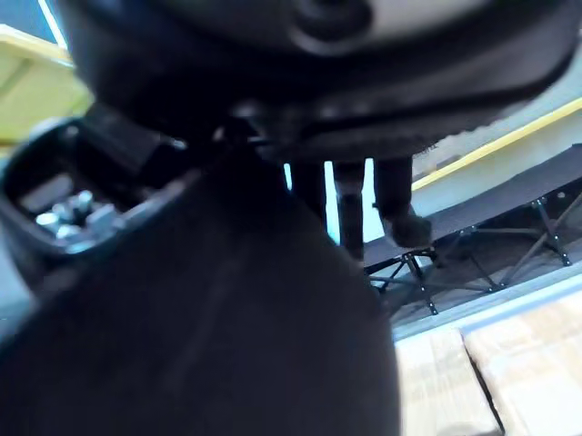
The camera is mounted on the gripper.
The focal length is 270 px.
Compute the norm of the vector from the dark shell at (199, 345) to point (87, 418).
0.6 inches

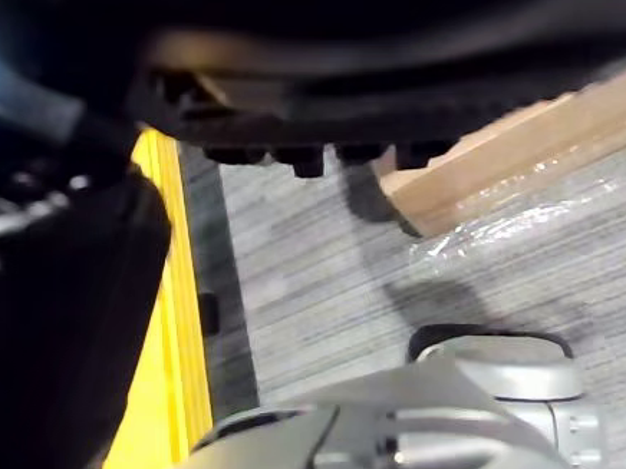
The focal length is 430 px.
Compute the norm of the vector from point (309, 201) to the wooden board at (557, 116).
14.3 inches

